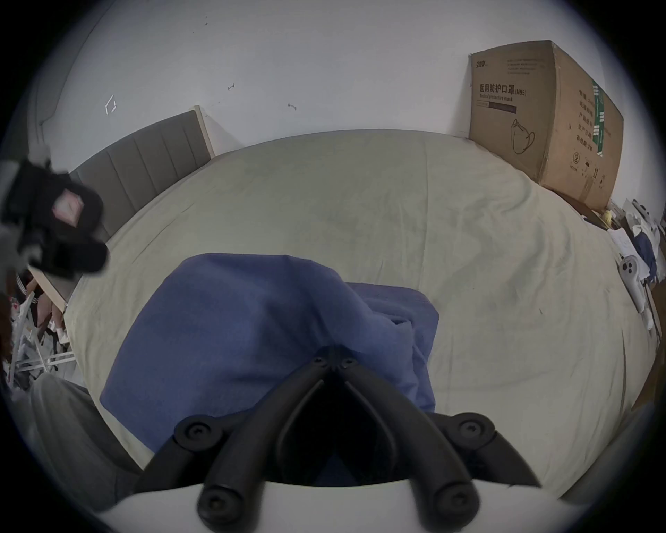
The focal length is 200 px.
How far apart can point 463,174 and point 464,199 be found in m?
0.140

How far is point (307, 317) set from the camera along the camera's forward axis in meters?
0.120

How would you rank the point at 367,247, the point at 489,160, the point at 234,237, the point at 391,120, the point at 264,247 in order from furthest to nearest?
the point at 391,120 > the point at 489,160 > the point at 234,237 > the point at 264,247 > the point at 367,247

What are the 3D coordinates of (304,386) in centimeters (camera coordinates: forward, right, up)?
(7.1, -1.1, -4.9)

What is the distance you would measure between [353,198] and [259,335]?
0.727 feet

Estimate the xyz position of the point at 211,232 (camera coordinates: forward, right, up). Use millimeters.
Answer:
(260, -183, 52)

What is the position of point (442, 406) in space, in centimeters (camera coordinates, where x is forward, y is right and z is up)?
(8.8, 6.6, -8.5)

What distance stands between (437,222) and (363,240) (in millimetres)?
97

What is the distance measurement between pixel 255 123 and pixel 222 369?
1.209 m

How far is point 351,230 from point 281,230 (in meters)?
0.086

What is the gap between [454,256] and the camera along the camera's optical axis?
17.2cm

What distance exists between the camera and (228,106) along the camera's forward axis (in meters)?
0.776

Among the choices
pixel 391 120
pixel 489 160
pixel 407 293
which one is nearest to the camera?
pixel 407 293

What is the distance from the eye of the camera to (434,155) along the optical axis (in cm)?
42.3

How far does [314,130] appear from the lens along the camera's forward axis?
2.889ft

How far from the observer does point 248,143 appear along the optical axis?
951mm

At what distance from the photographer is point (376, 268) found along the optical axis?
17.4 centimetres

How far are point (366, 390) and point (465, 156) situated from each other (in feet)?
2.113

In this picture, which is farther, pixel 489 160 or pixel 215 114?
pixel 215 114

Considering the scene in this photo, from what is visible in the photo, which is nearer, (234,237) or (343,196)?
(234,237)

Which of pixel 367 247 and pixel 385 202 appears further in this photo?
pixel 385 202

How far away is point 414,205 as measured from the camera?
244 millimetres

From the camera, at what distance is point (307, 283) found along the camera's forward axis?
0.386 ft
